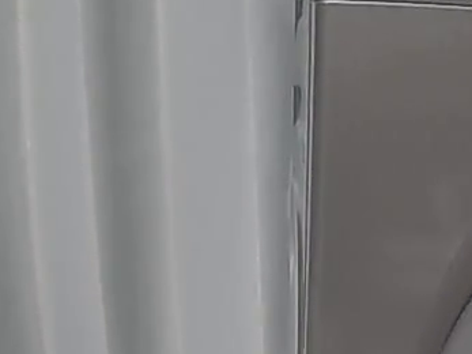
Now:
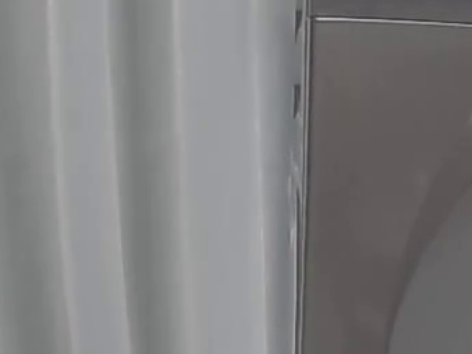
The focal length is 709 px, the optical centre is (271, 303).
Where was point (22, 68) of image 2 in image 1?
out of view
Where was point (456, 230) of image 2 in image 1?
out of view
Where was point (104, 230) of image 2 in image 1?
[81, 250]
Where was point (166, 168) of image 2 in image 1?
[150, 179]
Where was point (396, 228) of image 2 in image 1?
[425, 274]
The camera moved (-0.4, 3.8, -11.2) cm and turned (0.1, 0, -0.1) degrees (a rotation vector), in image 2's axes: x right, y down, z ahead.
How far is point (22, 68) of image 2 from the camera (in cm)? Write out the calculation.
In image 1: out of view, so can't triangulate
Depth ~ 96.3 cm
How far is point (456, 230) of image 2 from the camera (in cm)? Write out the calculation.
In image 1: out of view, so can't triangulate
Depth ~ 46.7 cm
